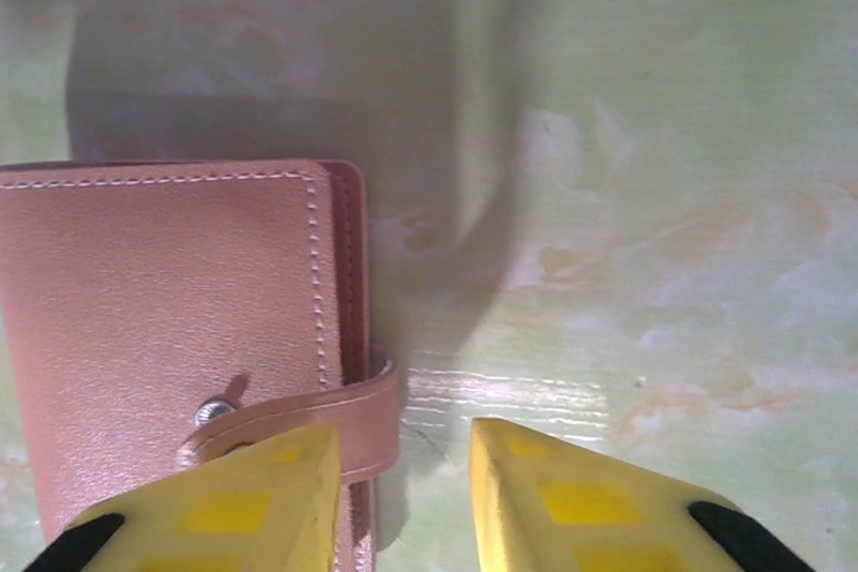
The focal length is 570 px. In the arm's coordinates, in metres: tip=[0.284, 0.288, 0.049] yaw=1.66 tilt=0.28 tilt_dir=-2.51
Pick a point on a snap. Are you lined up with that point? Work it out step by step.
Snap: at (215, 408)
Where the gripper would land: (427, 356)
Offset right in the picture ~ -0.039 m
Offset up in the picture ~ -0.003 m
Picture right, in the arm's axes = (cos(yaw), sin(yaw)) = (cos(1.66), sin(1.66)) = (-0.089, 0.996)
Picture up, in the arm's axes = (-sin(yaw), cos(yaw)) = (-0.996, -0.089)
Move = offset right * picture right + offset up * picture up = -0.039 * (-0.089, 0.996) + (-0.003) * (-0.996, -0.089) = (0.006, -0.039) m
New position = tip + move = (0.284, 0.288) + (0.006, -0.039) = (0.290, 0.249) m
Length of the move = sqrt(0.006**2 + (-0.039)**2) = 0.039 m
Lined up (within 0.02 m)? 0.039 >= 0.02, so no
